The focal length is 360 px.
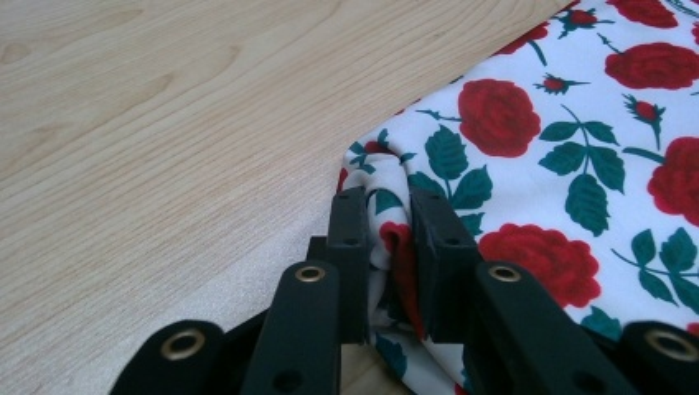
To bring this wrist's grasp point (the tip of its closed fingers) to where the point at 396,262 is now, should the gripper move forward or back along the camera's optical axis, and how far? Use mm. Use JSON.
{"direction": "back", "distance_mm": 31}

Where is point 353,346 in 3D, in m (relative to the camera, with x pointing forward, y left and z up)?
(0.087, -0.001, -0.036)

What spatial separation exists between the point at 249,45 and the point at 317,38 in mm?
33

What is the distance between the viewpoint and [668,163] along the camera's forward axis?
12.8cm

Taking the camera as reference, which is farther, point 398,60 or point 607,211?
point 398,60

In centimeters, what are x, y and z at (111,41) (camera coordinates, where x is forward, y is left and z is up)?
(16.9, 11.4, 7.5)

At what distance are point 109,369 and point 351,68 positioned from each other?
0.143 meters

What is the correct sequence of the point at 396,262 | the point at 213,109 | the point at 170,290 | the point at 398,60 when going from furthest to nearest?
the point at 398,60
the point at 213,109
the point at 170,290
the point at 396,262

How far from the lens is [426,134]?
0.121 metres

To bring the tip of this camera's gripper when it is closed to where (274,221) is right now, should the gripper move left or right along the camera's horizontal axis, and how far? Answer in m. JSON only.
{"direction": "left", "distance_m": 0.035}

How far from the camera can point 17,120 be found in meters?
0.140

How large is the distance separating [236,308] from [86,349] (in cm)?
4.1

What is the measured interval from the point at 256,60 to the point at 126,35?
0.221 ft

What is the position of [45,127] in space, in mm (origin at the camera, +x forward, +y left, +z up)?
(139, 119, 28)

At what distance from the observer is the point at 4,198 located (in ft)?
0.398

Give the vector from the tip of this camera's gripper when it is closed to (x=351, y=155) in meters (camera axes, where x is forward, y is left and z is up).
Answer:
(0.006, 0.009, 0.022)

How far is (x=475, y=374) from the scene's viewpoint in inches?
2.61

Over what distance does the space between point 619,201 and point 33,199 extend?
0.655 feet

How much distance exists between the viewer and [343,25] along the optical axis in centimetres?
18.3

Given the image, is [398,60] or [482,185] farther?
[398,60]

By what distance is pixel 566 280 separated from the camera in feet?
0.353

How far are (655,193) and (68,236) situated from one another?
197 millimetres

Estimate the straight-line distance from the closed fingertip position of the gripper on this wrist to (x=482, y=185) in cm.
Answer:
3.7

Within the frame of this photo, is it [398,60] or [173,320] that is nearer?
[173,320]

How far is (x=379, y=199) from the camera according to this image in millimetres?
88

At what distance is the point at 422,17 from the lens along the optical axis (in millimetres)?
190

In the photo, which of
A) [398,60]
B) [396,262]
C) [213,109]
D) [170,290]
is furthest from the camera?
[398,60]
